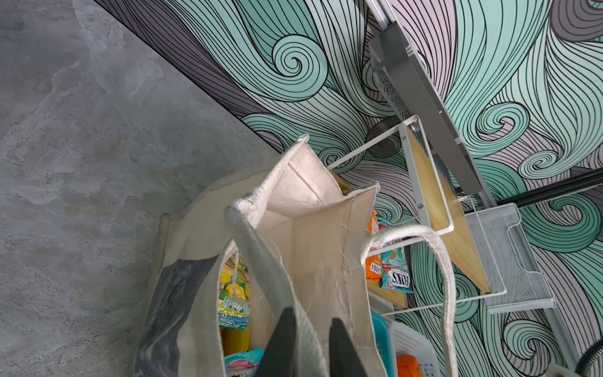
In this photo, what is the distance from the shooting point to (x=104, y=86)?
435 mm

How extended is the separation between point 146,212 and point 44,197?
0.116 metres

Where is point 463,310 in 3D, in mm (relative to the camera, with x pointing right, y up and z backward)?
(511, -356, -836)

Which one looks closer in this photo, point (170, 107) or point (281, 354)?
point (281, 354)

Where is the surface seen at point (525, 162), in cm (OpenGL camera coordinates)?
(64.1, 7.0, -74.1)

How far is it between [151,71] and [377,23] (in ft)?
1.460

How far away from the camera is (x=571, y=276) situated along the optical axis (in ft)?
2.295

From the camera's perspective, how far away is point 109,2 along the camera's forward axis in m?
0.497

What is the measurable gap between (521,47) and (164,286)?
727mm

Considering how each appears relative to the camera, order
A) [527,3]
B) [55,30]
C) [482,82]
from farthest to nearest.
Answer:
[482,82] → [527,3] → [55,30]

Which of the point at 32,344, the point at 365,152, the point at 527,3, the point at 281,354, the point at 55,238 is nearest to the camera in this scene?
the point at 281,354

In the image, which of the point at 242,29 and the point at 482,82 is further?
the point at 482,82

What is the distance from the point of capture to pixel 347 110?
66.1cm

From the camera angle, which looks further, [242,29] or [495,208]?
[495,208]

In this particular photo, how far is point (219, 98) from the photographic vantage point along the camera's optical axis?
0.642m

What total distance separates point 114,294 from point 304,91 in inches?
19.79

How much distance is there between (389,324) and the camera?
0.636 metres

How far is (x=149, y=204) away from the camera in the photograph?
0.424 meters

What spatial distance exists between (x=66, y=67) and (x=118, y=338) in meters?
0.371

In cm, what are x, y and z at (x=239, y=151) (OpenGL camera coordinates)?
(-14.2, 8.1, -61.8)

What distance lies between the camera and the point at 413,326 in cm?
91.8

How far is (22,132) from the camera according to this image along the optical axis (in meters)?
0.340

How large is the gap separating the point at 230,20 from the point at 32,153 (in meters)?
0.375
